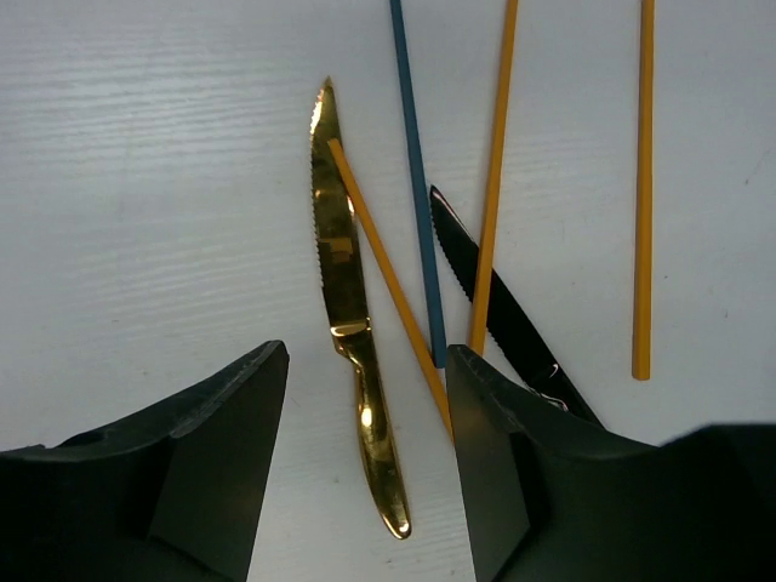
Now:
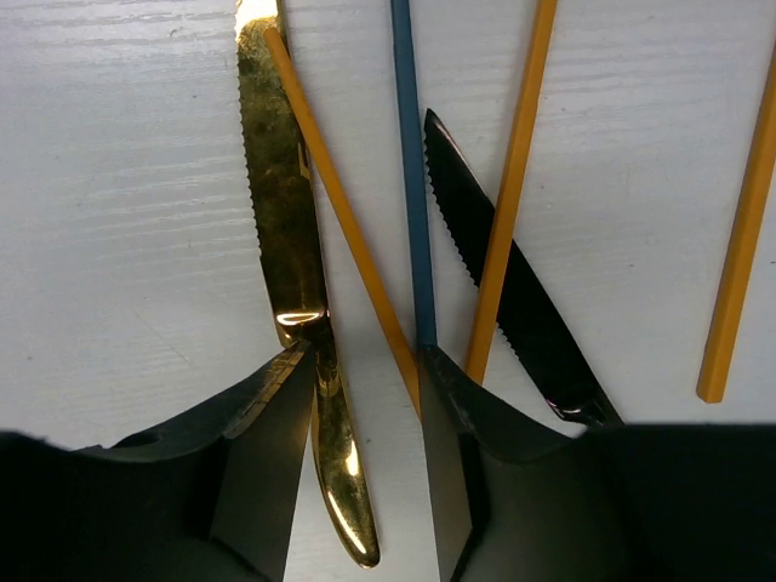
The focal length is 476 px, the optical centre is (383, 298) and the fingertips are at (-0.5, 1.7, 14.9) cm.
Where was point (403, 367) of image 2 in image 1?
[423, 365]
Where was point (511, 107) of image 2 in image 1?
[483, 182]
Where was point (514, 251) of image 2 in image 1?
[494, 275]
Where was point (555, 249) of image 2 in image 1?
[521, 273]
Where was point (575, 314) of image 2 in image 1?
[539, 319]
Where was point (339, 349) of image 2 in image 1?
[377, 352]
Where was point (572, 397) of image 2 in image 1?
[544, 380]
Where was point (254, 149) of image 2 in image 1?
[320, 214]
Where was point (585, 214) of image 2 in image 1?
[537, 248]
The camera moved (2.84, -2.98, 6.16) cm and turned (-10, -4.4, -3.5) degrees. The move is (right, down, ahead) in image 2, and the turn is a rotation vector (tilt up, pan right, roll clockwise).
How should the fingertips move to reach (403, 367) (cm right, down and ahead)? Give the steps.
Match in image 1: (423, 365)
Lens distortion: small
Without the rotation = (423, 365) rotated by (10, 4.4, 3.5) degrees = (458, 285)
Disparity in y = 285 - 367 = -82 px
Pixels from centre = 285 - 298 = -13 px
Depth = (focal length · move down - pixels from centre · move ahead) / disparity = (476 · (-2.98) - (-13) · 6.16) / (-82) = (-1418.48 - (-80.08)) / (-82) = -1338.4 / (-82) = 16.3 cm
Right of the camera = (x - centre x) · depth / focal length = (403 - 383) · 16.3 / 476 = 0.7 cm
Down from the camera = (y - centre y) · depth / focal length = (367 - 298) · 16.3 / 476 = 2.4 cm
From the fingertips = (right, down, depth) - fingertips = (0.7, 2.4, 16.3) - (-0.5, 1.7, 14.9) = (1.2, 0.7, 1.4) cm
Would the fingertips close on that exact spot? maybe
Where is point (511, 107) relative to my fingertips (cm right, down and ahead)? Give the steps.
Match in image 1: (483, 182)
Lens distortion: small
Without the rotation = (483, 182) rotated by (10, 4.4, 3.5) degrees = (539, 94)
Disparity in x = 539 - 511 = 28 px
Pixels from centre = 539 - 383 = 156 px
Depth = (focal length · move right - pixels from centre · move ahead) / disparity = (476 · 2.84 - 156 · 6.16) / 28 = (1351.84 - 960.96) / 28 = 390.88 / 28 = 14.0 cm
Right of the camera = (x - centre x) · depth / focal length = (511 - 383) · 14.0 / 476 = 3.8 cm
Down from the camera = (y - centre y) · depth / focal length = (107 - 298) · 14.0 / 476 = -5.6 cm
From the fingertips = (right, down, depth) - fingertips = (3.8, -5.6, 14.0) - (-0.5, 1.7, 14.9) = (4.3, -7.3, -0.9) cm
Would the fingertips close on that exact spot? no
